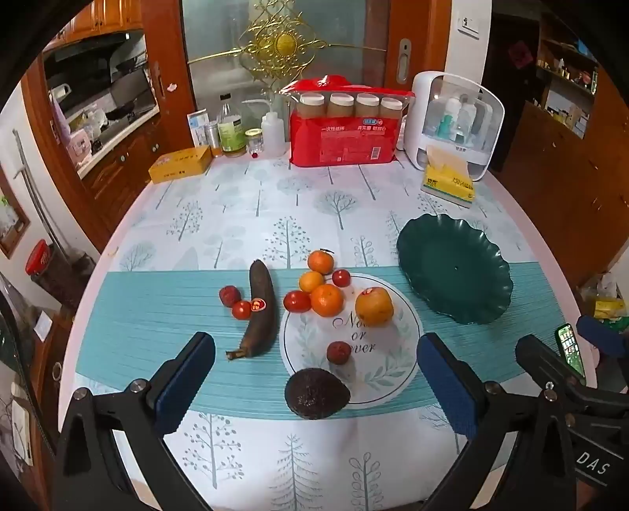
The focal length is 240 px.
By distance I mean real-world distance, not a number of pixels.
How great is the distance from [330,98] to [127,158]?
4.898 ft

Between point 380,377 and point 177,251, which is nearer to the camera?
point 380,377

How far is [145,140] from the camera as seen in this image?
129.3cm

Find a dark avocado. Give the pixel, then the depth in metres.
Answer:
(317, 393), 0.220 metres

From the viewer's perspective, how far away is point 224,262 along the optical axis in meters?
0.392

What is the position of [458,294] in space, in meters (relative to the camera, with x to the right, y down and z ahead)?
(0.238, 0.045, 0.344)

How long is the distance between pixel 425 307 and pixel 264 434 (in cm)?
28.8

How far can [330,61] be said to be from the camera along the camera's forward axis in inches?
20.52

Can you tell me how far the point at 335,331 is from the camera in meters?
0.319

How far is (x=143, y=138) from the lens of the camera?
126.1cm

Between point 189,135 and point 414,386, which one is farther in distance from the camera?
point 189,135

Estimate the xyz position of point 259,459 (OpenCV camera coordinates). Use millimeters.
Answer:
(-63, 227, 213)

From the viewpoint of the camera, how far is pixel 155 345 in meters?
0.295

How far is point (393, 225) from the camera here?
44.9 centimetres

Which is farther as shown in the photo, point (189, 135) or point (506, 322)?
point (189, 135)

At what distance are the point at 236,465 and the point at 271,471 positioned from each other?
0.043 meters

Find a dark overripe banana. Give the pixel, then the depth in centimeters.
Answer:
[260,311], 30.3 centimeters

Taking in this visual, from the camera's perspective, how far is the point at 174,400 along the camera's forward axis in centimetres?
6.7

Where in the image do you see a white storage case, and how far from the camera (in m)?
[456,122], 0.489 m

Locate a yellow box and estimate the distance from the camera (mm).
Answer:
(181, 165), 551 mm

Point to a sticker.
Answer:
(367, 292)

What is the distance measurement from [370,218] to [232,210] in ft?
0.923

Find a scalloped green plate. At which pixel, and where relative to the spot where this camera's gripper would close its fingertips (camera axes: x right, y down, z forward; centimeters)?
(456, 271), offset (25.1, -2.6, 24.0)
